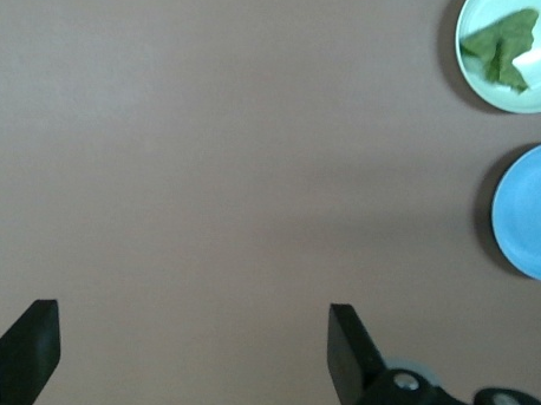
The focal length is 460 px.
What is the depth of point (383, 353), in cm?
65.5
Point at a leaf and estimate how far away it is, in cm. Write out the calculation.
Pixel: (507, 38)
Opposite edges: (462, 41), (527, 51)
Span in the image = √((527 − 462)² + (51 − 41)²) = 66 px
True span ≈ 8.9 cm
Distance = focal length × true span / span in the image = 460 × 8.9 / 66 = 62.0 cm
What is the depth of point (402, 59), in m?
0.624
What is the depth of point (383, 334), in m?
0.653
